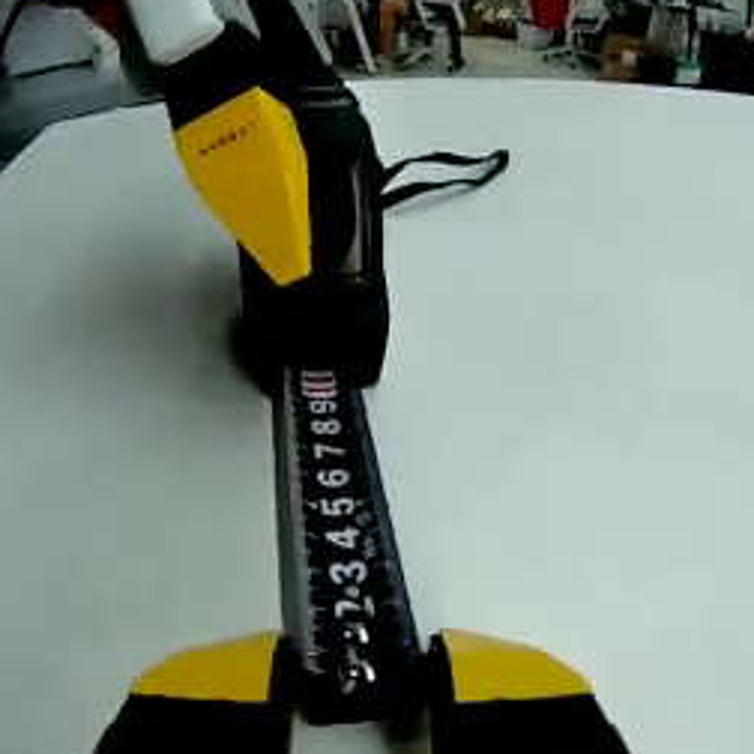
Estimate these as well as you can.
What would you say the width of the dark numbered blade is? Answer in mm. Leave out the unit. 25
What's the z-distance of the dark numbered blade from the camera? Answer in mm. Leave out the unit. 124
